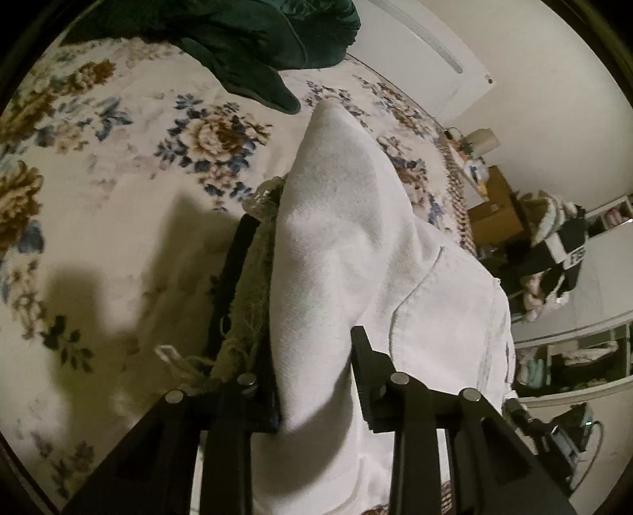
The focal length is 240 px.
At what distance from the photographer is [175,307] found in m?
0.246

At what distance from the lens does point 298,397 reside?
85 mm

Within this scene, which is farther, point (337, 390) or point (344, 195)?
point (344, 195)

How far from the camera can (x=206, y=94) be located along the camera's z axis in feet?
1.090

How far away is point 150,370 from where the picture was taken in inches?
8.15

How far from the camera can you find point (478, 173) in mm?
1272

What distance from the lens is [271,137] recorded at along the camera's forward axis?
391mm

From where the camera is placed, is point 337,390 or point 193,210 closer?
point 337,390

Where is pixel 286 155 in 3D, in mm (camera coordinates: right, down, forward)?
(-58, -203, 397)

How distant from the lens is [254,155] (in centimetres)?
36.2

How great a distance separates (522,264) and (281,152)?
5.412 feet

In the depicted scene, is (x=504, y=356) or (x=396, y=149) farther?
(x=396, y=149)

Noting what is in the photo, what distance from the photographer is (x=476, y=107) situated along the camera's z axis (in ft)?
3.196

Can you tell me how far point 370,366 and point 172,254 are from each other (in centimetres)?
26.5

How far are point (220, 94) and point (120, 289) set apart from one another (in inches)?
15.29

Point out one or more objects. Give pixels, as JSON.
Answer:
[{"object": "greenish frayed garment", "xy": [253, 301]}, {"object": "floral bedspread", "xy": [119, 166]}, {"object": "dark green velvet garment", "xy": [253, 44]}]

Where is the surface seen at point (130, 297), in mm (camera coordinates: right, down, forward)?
(-216, 32, 216)

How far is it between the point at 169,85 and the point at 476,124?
5.227ft
